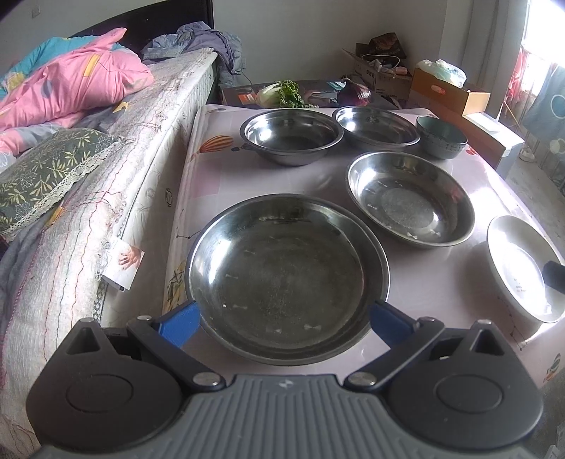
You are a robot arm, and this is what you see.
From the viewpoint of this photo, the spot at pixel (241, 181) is 38.3 cm away.
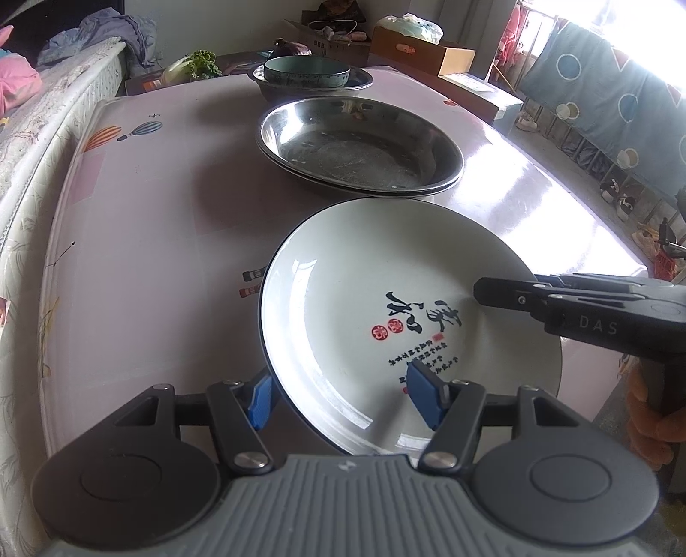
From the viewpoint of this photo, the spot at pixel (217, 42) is 127.8 cm away.
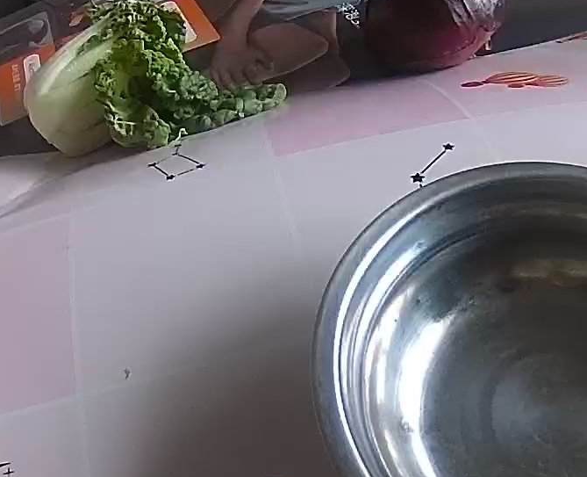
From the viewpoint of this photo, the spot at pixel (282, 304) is 26.4 cm away.
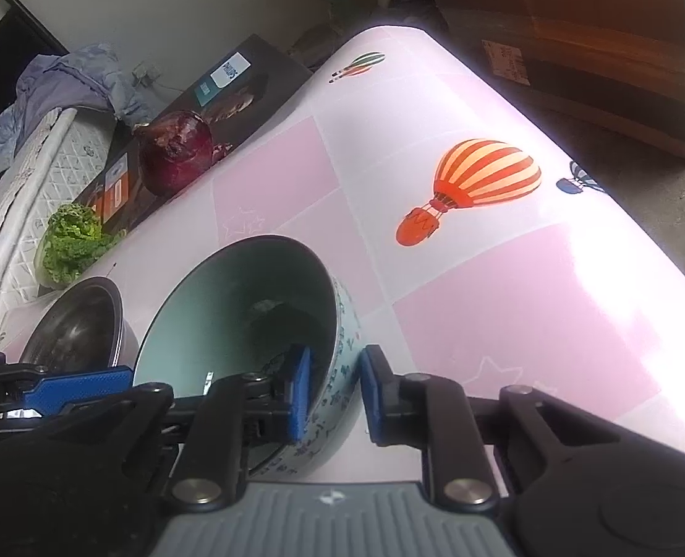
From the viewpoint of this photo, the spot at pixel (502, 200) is 22.0 cm away.
